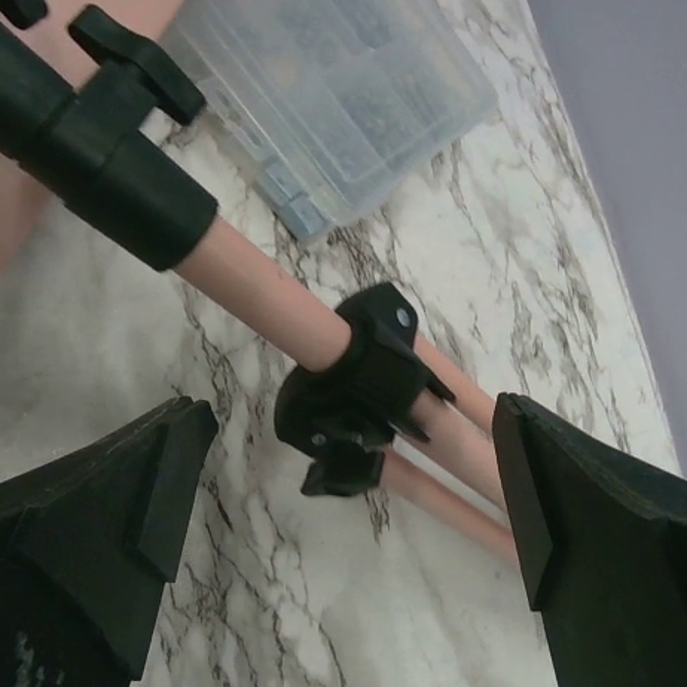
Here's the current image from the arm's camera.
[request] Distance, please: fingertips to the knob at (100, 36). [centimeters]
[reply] About 10.7 cm
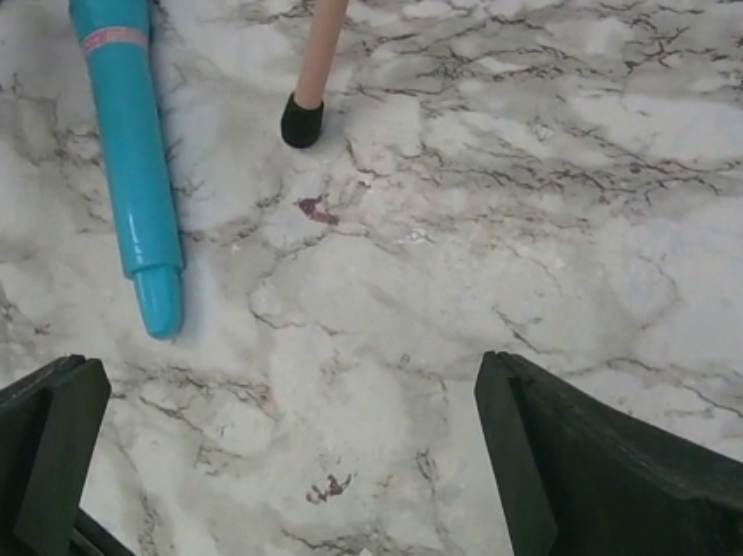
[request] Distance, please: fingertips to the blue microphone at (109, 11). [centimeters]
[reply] About 31.0 cm
